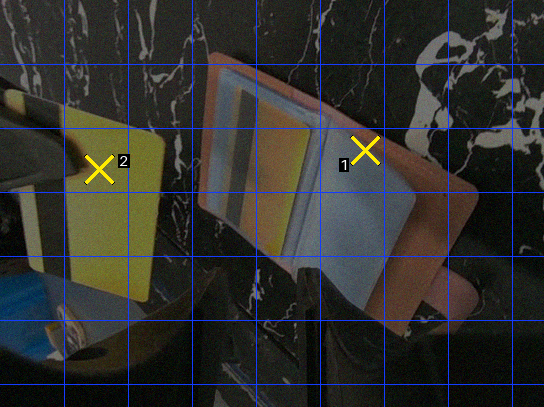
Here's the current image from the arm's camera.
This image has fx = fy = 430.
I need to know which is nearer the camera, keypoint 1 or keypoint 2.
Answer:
keypoint 2
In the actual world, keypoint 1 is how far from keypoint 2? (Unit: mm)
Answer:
109mm
